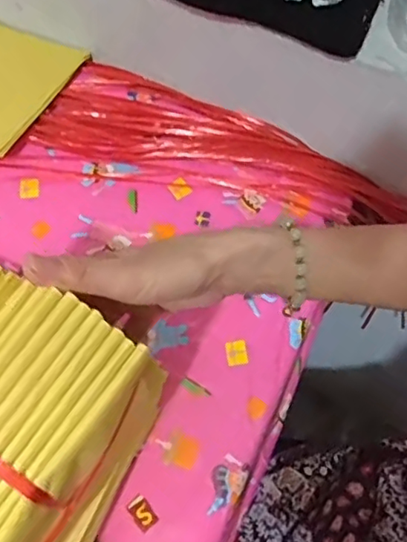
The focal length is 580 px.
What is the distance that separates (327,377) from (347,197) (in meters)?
0.69

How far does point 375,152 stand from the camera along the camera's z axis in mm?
555

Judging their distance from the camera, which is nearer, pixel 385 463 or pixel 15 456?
pixel 15 456

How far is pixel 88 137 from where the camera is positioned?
0.58m

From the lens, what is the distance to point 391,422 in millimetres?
1161

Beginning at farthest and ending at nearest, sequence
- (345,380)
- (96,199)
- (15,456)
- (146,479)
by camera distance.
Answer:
1. (345,380)
2. (96,199)
3. (146,479)
4. (15,456)

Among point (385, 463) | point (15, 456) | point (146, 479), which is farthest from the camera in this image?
point (385, 463)

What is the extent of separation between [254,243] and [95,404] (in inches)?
5.07

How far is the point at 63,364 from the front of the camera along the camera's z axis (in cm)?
29.7

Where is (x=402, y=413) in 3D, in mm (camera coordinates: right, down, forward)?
(386, 275, 1131)

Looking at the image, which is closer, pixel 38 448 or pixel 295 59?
pixel 38 448

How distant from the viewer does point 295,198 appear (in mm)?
555

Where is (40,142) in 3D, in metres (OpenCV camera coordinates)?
(-0.165, -0.130, 0.579)

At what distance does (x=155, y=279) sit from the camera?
1.050ft

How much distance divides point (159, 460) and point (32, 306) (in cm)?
22.1

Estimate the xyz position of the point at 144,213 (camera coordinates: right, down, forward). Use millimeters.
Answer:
(-57, -57, 560)

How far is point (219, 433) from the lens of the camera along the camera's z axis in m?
0.47

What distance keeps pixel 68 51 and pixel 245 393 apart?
0.41m

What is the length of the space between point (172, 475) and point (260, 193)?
264 mm

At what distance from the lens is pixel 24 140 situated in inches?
22.60

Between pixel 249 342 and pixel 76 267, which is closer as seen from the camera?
pixel 76 267

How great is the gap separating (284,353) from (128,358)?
0.23 m

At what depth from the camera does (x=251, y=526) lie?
0.60 m
